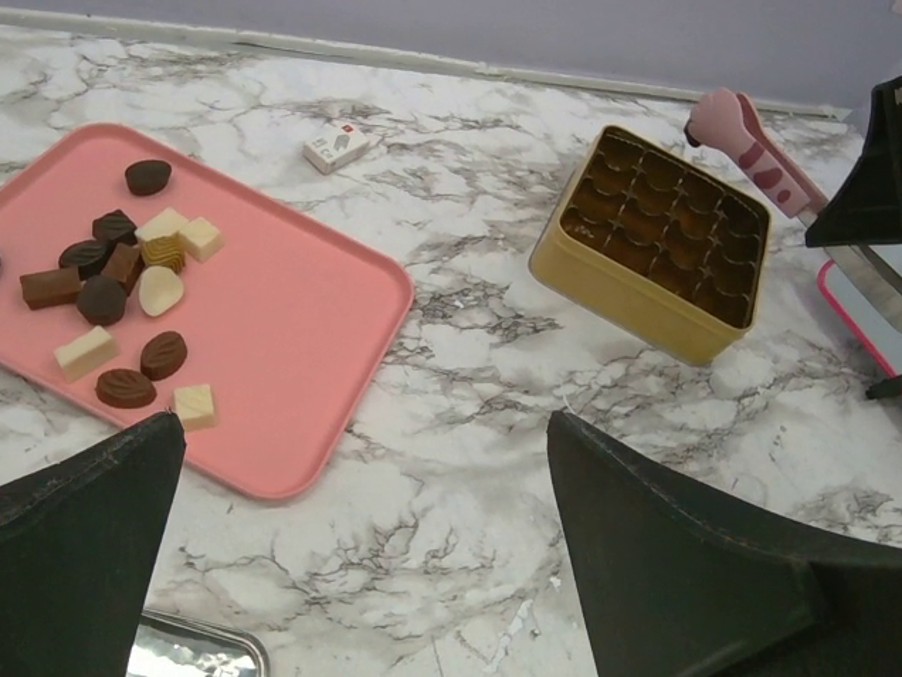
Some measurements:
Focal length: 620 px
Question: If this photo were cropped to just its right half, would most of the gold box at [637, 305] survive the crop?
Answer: yes

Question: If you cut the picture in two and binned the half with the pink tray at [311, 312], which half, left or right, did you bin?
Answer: left

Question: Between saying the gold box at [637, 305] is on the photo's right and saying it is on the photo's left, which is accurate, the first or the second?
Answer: the first

